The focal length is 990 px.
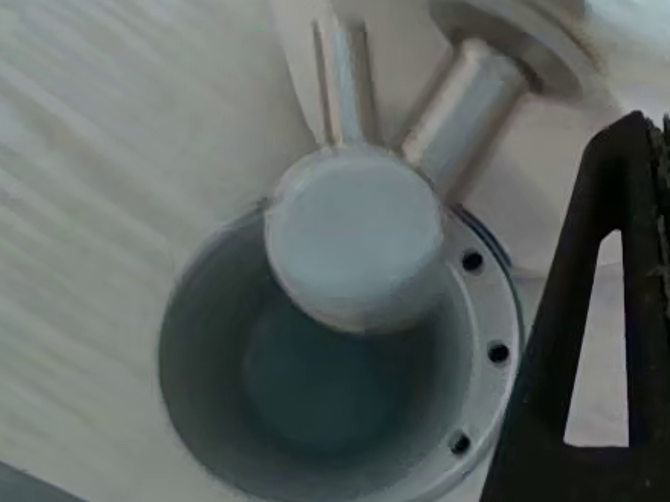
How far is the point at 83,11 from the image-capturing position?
0.421 m

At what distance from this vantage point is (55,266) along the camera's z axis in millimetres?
409

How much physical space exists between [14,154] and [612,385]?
0.830 ft

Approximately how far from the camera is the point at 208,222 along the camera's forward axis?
40.9 cm

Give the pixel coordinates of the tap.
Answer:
[354,235]

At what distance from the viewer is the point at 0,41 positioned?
1.377ft

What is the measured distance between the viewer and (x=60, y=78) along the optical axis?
41.8 centimetres

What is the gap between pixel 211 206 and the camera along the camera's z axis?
0.410 meters

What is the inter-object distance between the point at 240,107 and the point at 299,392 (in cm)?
12.6

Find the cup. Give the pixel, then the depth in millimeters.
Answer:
(316, 405), 354 millimeters

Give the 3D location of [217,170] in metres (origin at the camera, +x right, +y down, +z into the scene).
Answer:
(-0.045, -0.033, 0.412)

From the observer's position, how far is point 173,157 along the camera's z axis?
41.3 cm

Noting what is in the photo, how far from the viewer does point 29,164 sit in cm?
41.4

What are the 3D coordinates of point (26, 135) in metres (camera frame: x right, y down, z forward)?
(-0.116, -0.046, 0.415)
